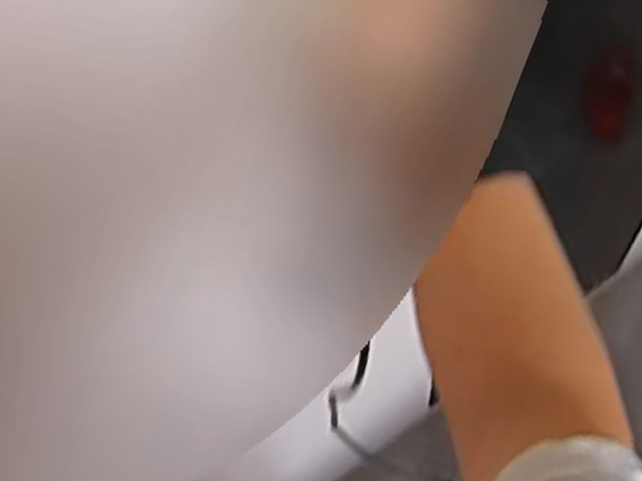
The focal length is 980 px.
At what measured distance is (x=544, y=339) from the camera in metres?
0.398

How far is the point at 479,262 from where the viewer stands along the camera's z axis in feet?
1.351

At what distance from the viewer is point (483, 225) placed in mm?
417

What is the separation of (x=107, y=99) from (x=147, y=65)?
0.108ft

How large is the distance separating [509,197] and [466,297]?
48 mm

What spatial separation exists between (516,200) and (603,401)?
0.303 feet

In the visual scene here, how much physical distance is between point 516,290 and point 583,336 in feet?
0.114

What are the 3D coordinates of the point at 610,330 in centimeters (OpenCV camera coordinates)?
(46.5, 14.5, 155.0)

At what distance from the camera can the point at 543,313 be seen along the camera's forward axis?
40.1 cm

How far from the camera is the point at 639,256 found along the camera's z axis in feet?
5.130

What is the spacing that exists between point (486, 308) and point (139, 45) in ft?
1.000

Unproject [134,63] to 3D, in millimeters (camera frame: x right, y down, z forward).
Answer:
(-114, -109, 605)

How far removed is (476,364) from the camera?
1.316 feet

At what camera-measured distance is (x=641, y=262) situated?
1576 millimetres

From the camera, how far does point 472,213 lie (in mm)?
421

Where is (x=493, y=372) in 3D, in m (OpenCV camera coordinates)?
(0.070, 0.054, 0.397)

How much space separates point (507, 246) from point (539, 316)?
33 millimetres

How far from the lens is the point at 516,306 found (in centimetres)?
40.1
